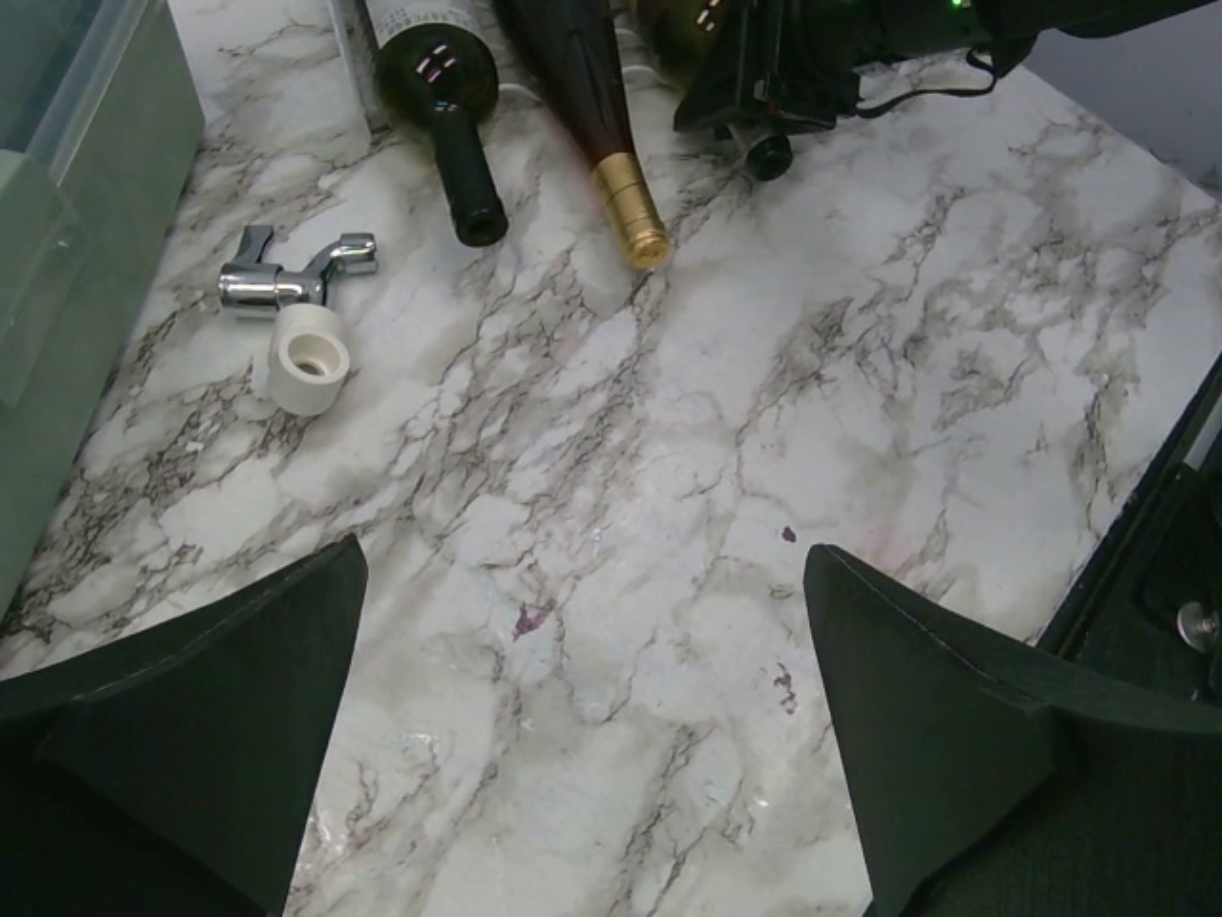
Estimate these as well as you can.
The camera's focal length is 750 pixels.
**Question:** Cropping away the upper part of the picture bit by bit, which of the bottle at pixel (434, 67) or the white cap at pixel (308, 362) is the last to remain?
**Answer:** the white cap

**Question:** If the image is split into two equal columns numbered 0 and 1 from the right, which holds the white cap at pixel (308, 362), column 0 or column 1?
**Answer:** column 1

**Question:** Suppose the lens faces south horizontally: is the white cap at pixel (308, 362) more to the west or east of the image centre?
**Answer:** east

